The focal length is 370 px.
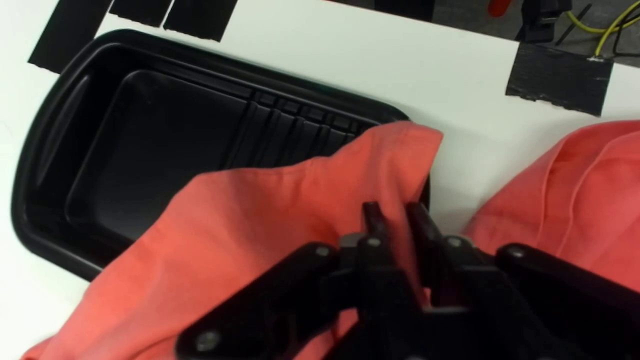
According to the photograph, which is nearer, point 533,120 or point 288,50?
point 533,120

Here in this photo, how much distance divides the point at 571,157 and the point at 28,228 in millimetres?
314

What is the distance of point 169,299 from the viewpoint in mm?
181

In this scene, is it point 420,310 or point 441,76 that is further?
point 441,76

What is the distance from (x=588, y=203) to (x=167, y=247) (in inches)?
8.51

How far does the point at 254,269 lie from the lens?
0.567 ft

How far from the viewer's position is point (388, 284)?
0.10 meters

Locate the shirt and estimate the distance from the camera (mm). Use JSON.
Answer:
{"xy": [240, 214], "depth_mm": 187}

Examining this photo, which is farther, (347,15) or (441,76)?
(347,15)

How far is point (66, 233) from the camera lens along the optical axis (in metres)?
0.23

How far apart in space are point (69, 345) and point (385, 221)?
189 millimetres

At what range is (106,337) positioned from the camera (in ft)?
0.62

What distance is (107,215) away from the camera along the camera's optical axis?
0.832ft

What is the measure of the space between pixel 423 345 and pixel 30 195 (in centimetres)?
26.6

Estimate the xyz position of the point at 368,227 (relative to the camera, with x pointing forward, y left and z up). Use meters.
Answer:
(0.144, -0.019, -0.018)

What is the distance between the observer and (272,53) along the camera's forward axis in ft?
0.82

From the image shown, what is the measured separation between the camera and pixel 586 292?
100mm

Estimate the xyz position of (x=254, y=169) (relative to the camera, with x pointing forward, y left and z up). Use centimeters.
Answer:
(21.1, 3.8, 0.6)
